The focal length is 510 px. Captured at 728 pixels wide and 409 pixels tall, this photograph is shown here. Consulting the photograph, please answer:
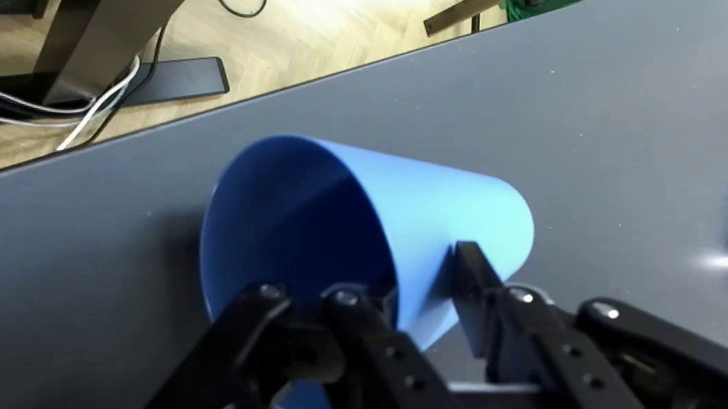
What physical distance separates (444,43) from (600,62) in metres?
0.191

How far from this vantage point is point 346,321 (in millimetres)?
114

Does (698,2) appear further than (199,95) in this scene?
No

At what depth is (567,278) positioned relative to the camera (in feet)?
1.273

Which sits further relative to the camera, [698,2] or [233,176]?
[698,2]

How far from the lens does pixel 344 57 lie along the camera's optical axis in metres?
1.240

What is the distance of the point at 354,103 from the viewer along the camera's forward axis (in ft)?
0.884

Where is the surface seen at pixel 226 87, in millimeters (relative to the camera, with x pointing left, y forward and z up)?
(272, 1003, 231)

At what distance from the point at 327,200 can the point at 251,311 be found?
4.53 inches

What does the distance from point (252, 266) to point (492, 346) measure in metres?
0.107

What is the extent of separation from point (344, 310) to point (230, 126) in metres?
0.134

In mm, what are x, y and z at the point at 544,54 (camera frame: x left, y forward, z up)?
(-133, 385, 111)

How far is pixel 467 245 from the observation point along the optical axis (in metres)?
0.164

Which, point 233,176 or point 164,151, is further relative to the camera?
point 164,151

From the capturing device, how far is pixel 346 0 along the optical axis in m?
1.259

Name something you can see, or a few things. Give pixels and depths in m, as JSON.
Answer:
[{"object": "blue cup", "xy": [434, 195], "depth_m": 0.173}]

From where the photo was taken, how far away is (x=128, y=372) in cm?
19.1

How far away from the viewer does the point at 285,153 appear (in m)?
0.184
